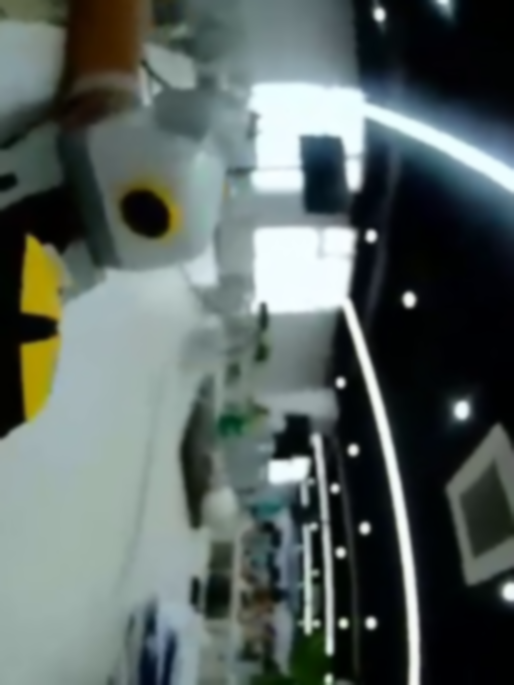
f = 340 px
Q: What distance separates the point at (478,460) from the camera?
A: Maybe 2.19 m.
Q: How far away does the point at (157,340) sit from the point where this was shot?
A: It's 0.50 m away.
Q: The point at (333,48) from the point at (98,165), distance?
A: It comes to 4.67 m.
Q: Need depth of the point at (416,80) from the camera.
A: About 2.64 m.
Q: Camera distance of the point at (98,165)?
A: 0.12 m.
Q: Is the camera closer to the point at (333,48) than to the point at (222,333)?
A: no
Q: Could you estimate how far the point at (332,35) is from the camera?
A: It's 2.90 m away.
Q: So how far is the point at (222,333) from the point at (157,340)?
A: I'd say 0.27 m.
